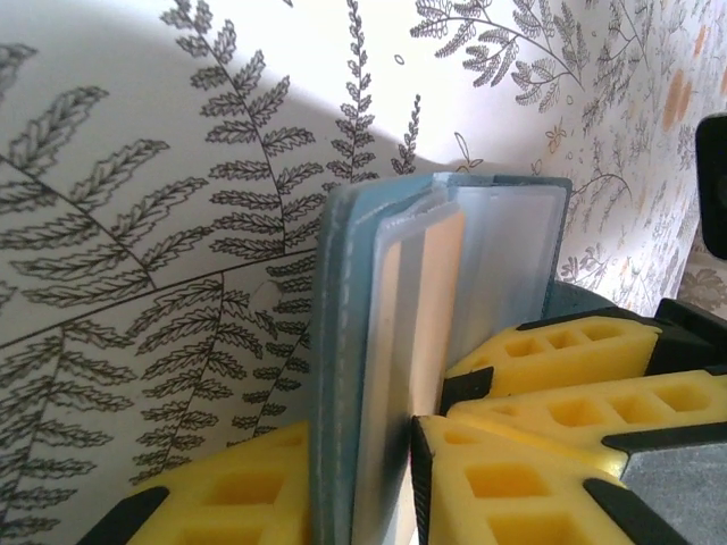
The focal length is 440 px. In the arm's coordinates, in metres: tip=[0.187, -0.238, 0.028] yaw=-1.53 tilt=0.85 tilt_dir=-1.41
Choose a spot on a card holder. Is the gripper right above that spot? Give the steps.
Card holder: pixel (435, 261)
Where the gripper would land: (375, 435)
Gap right in the image ≈ 0.018 m
Gap up in the image ≈ 0.034 m
Image right, in the arm's axes = (cos(yaw), sin(yaw)) = (cos(-1.53), sin(-1.53)) = (0.041, -0.999)
Image up, in the arm's axes = (-sin(yaw), cos(yaw)) = (0.999, 0.041)
Move = gap right × image right + gap up × image up = 0.018 × (0.041, -0.999) + 0.034 × (0.999, 0.041) = (0.035, -0.017) m
Target = tip + move = (0.187, -0.238) + (0.035, -0.017) = (0.222, -0.255) m
Distance to move = √(0.035² + (-0.017)²) = 0.039 m
Lined up (within 0.02 m)? 0.039 ≥ 0.02, so no
